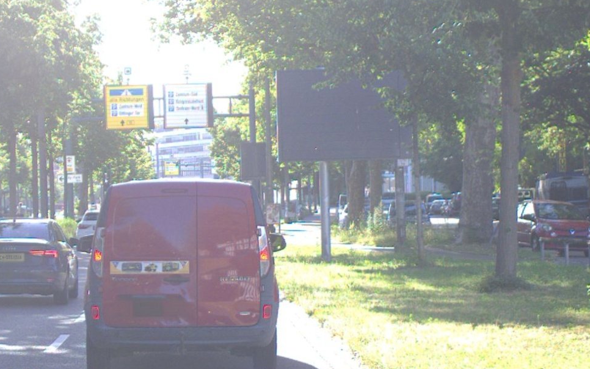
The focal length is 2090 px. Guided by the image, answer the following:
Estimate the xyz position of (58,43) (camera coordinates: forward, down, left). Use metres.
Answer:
(51.44, -3.45, 5.83)

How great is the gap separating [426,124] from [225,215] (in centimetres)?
2499

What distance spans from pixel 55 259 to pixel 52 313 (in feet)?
6.13

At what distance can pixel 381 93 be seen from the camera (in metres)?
48.5

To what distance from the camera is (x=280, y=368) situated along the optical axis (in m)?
18.4

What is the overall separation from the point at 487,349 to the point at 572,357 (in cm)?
132

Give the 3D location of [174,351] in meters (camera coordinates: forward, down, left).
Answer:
(17.95, 1.43, 1.03)

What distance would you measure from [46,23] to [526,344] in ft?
104

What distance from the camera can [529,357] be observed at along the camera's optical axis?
1933 cm

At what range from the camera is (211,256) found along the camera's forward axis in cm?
1798

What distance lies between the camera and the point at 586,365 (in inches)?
709

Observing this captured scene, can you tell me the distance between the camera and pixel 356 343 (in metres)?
23.0

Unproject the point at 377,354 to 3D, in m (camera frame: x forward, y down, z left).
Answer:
(20.59, 1.66, -0.81)

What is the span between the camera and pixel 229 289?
1802 cm

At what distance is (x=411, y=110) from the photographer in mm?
43197

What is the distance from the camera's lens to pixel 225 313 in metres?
18.0

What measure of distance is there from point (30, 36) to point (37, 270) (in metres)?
19.8
